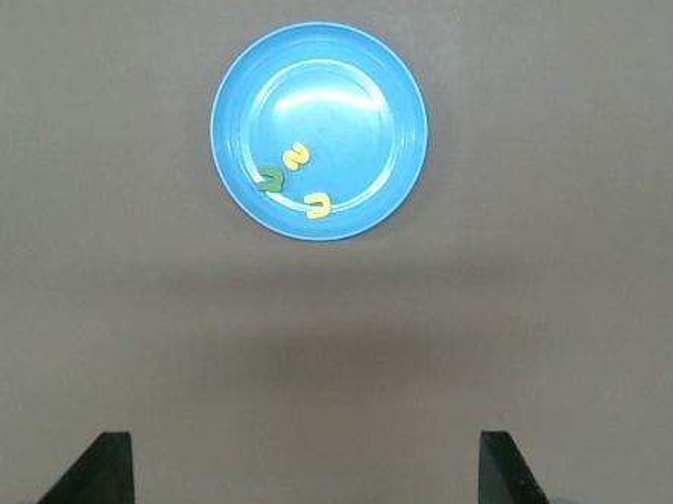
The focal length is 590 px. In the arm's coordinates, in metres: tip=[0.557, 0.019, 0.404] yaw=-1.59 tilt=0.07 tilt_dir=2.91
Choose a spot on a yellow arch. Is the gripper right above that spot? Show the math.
Yellow arch: at (318, 205)
Spot straight below the gripper: (340, 222)
Offset right in the picture ≈ -0.020 m
Offset up in the picture ≈ 0.015 m
Picture right, in the arm's axes = (cos(yaw), sin(yaw)) = (cos(-1.59), sin(-1.59)) = (-0.019, -1.000)
Picture up, in the arm's axes = (-sin(yaw), cos(yaw)) = (1.000, -0.019)
Move = offset right · picture right + offset up · picture up = -0.020 · (-0.019, -1.000) + 0.015 · (1.000, -0.019) = (0.015, 0.020) m
Goal = tip + move = (0.557, 0.019) + (0.015, 0.020) = (0.572, 0.039) m
Length of the move = √(0.015² + 0.020²) = 0.025 m
Lined up (within 0.02 m)? 0.025 ≥ 0.02, so no
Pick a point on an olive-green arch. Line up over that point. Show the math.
Olive-green arch: at (269, 178)
Spot straight below the gripper: (340, 222)
Offset right in the picture ≈ -0.066 m
Offset up in the picture ≈ 0.042 m
Picture right, in the arm's axes = (cos(yaw), sin(yaw)) = (cos(-1.59), sin(-1.59)) = (-0.019, -1.000)
Picture up, in the arm's axes = (-sin(yaw), cos(yaw)) = (1.000, -0.019)
Move = offset right · picture right + offset up · picture up = -0.066 · (-0.019, -1.000) + 0.042 · (1.000, -0.019) = (0.043, 0.065) m
Goal = tip + move = (0.557, 0.019) + (0.043, 0.065) = (0.600, 0.084) m
Length of the move = √(0.043² + 0.065²) = 0.078 m
Lined up before the move (within 0.02 m)? 0.078 ≥ 0.02, so no
